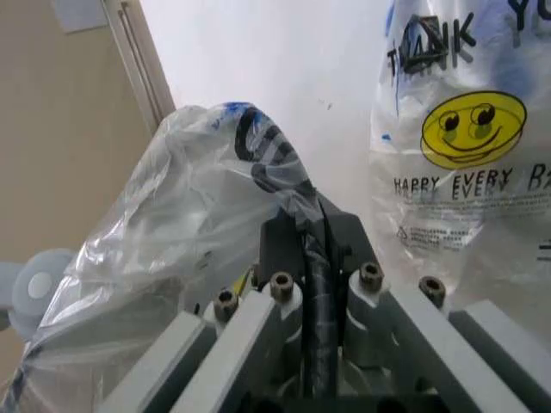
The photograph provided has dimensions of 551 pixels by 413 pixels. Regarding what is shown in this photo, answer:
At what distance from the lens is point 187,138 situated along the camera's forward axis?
0.152 m

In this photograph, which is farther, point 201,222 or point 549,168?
point 549,168

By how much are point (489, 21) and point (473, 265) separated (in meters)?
0.231

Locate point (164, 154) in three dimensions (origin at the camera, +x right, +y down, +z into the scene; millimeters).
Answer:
(-61, -23, 158)

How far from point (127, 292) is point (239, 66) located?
58.0 centimetres

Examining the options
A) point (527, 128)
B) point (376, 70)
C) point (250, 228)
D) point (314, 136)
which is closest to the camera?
point (250, 228)

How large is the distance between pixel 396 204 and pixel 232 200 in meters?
0.378

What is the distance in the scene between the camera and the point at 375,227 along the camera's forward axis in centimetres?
50.0

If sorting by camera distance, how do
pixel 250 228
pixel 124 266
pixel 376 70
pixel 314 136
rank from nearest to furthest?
1. pixel 250 228
2. pixel 124 266
3. pixel 376 70
4. pixel 314 136

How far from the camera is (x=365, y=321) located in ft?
0.294

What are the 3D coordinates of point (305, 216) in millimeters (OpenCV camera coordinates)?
(14, 2, 120)

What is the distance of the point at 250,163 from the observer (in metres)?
0.136

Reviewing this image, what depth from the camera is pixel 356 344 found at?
0.308ft

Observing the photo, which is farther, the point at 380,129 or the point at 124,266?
the point at 380,129

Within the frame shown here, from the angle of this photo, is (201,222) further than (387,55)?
No

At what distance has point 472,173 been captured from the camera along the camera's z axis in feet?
1.178

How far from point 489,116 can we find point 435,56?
3.33 inches

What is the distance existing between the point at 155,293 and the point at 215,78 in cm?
64.9

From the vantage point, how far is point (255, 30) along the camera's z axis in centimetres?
60.3

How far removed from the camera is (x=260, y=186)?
13.0cm

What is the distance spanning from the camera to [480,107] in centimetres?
33.3

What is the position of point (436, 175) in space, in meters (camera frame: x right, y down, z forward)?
(0.229, -0.036, 0.387)

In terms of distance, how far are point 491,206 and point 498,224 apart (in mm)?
19
